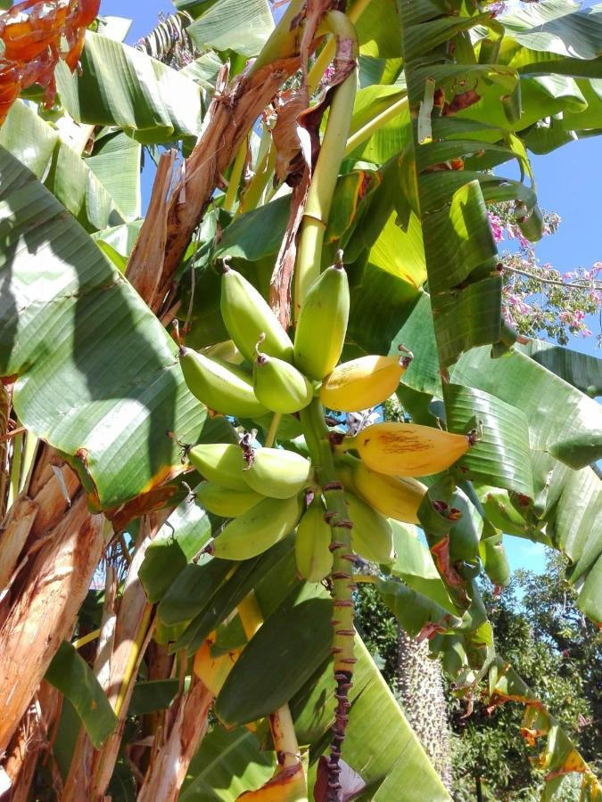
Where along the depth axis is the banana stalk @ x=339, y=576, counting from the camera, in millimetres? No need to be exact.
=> 1046 mm
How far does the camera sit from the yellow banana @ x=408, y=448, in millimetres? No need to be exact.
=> 1124 mm
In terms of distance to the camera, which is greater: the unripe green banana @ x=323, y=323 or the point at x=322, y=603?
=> The point at x=322, y=603
